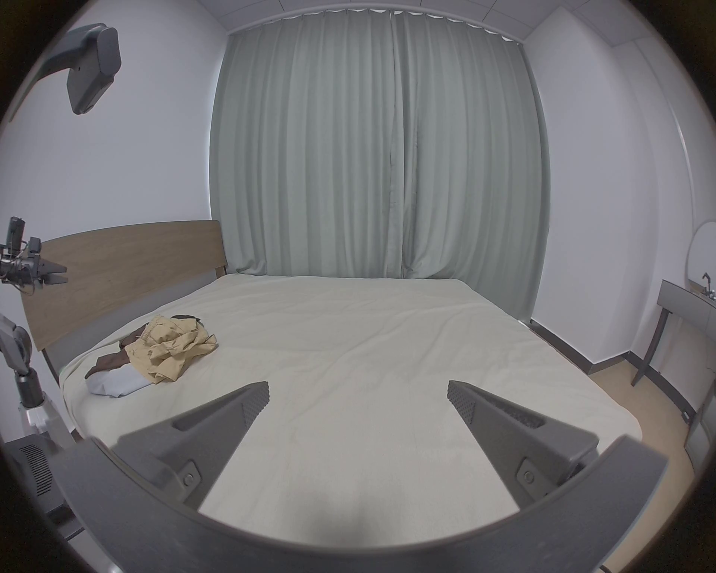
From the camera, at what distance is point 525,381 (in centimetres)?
39.9

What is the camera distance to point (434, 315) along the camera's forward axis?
83.9 cm

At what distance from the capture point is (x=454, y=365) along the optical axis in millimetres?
507

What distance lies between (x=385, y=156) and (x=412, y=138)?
233 mm

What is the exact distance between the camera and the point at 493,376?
439mm

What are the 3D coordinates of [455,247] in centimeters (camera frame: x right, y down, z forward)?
(74.1, -29.8, 134.4)

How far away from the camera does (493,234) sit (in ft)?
4.26

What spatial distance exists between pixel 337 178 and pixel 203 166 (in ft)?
3.77

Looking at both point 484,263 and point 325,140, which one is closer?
point 325,140

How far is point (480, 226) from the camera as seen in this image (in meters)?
1.29

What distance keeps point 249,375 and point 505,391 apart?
68.3 cm

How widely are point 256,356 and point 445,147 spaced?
1.64 m

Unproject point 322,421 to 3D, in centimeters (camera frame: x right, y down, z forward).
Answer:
(-7.2, 27.8, 34.8)

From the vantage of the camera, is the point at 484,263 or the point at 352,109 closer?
the point at 352,109

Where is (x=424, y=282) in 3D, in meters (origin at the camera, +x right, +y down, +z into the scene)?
(0.476, -0.030, 1.335)

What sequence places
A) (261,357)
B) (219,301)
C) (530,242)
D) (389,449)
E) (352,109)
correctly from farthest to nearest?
(530,242) → (352,109) → (219,301) → (261,357) → (389,449)

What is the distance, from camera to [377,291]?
1151 millimetres

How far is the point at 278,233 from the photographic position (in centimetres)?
144.9

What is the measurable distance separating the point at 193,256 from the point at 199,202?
0.48m

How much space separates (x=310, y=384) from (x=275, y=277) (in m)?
1.16

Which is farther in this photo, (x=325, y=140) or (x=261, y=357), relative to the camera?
(x=325, y=140)

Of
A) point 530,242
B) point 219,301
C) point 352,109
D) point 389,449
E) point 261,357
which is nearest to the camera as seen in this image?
point 389,449

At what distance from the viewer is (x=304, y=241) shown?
4.764 feet
